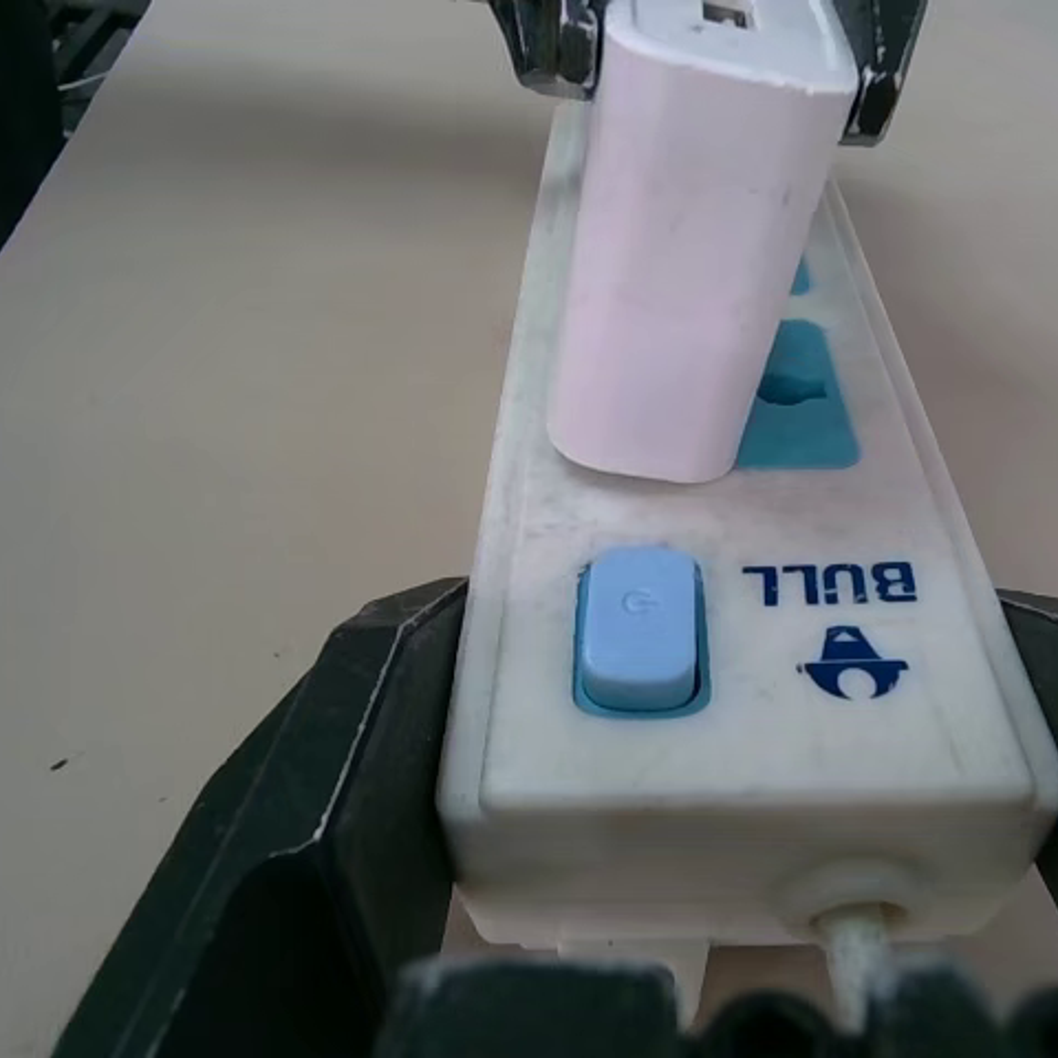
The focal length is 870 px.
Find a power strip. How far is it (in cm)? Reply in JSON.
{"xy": [851, 750], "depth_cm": 7.6}
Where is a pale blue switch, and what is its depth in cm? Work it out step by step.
Position in the image: (635, 644)
Edge pixels: (580, 629), (695, 629)
Apparent span = 695 − 580 = 115 px
True span ≈ 1.1 cm
Depth = focal length × true span ÷ apparent span = 870 × 1.1 ÷ 115 = 8.3 cm
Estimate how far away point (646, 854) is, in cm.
7.7
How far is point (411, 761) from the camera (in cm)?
7.1
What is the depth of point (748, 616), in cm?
8.7
